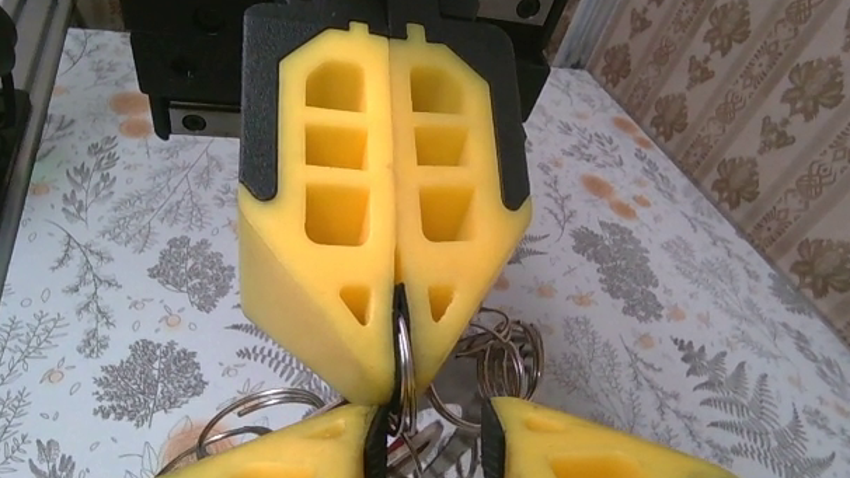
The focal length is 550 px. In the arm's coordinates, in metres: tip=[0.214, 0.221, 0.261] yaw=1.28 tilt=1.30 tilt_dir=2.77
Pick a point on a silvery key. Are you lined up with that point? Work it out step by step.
Silvery key: pixel (448, 449)
Spot straight below the gripper: (434, 425)
Gap right in the picture: about 0.082 m
Gap up in the picture: about 0.121 m, ignoring height (the point only appears below the landing spot because of the viewpoint)
Picture right, in the arm's axes = (cos(yaw), sin(yaw)) = (cos(1.28), sin(1.28)) = (0.287, 0.958)
Picture up, in the arm's axes = (-sin(yaw), cos(yaw)) = (-0.958, 0.287)
Move = gap right * picture right + gap up * picture up = 0.082 * (0.287, 0.958) + 0.121 * (-0.958, 0.287) = (-0.092, 0.113) m
Target = tip + move = (0.214, 0.221) + (-0.092, 0.113) = (0.122, 0.334) m
Distance to move = sqrt((-0.092)^2 + 0.113^2) = 0.146 m
Lined up (within 0.02 m)? 0.146 >= 0.02, so no
